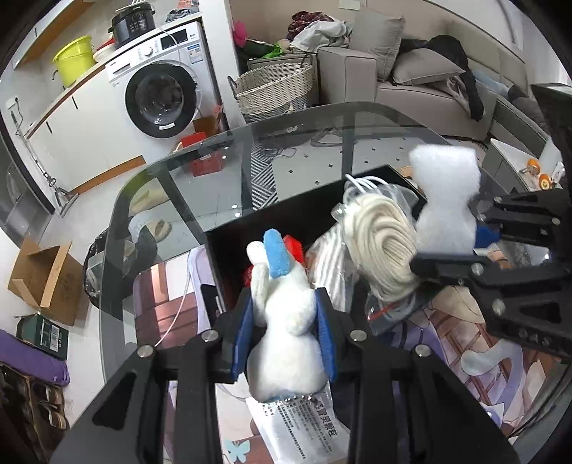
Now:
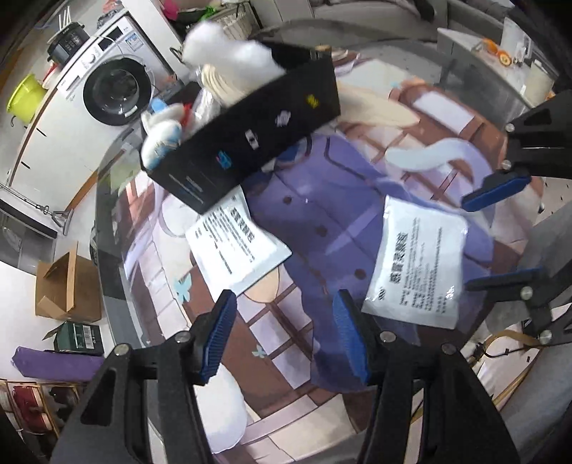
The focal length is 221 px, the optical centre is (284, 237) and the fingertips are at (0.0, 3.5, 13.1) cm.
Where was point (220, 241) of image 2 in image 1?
[296, 428]
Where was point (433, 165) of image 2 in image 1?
[489, 368]
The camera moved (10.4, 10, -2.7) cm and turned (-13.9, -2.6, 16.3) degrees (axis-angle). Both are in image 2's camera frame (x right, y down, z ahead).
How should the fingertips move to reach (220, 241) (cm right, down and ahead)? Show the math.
Match in image 1: (296, 428)
Lens distortion: too large to triangulate
Depth by eye ≈ 17.7 cm
Right of the camera ≈ -5.3 cm
Down from the camera ≈ 0.4 cm
Offset = (right, down, depth) - fingertips = (-5.3, 0.4, 17.7) - (0.0, 3.5, 13.1) = (-5.3, -3.1, 4.6) cm
Between the fingers? no
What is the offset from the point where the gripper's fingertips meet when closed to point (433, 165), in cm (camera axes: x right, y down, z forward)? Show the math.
Match in image 1: (489, 368)
Lens distortion: too large to triangulate
Depth by eye ≈ 15.0 cm
Right of the camera ≈ 12.8 cm
Down from the camera ≈ -6.2 cm
Offset = (right, down, depth) - fingertips = (12.8, -6.2, 15.0) - (0.0, 3.5, 13.1) = (12.8, -9.7, 1.9) cm
Between the fingers? no
